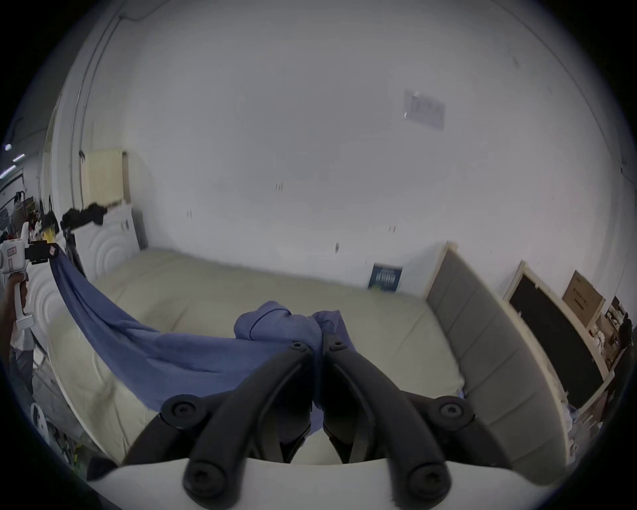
greater camera distance (point (365, 251), point (324, 120)):
point (365, 251)
point (295, 177) vs point (471, 294) farther:
point (295, 177)
point (372, 218) depth value:
0.933 m
point (343, 236) observed depth:
0.993 m
point (197, 122) distance from lens:
0.779 m
point (295, 177) to point (197, 122) dist:
0.731 m
